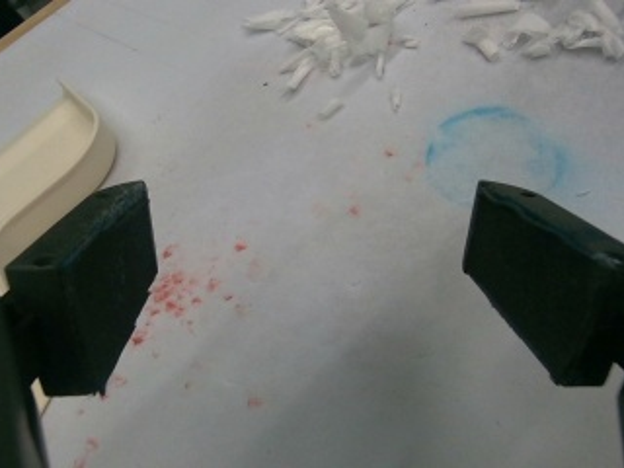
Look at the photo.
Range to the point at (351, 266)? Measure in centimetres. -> about 14.8 centimeters
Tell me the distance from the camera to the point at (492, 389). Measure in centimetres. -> about 11.7 centimeters
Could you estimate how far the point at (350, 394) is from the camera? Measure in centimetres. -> about 12.5 centimeters
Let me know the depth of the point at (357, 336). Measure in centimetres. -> about 13.4 centimeters
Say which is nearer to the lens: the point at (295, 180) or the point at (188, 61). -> the point at (295, 180)
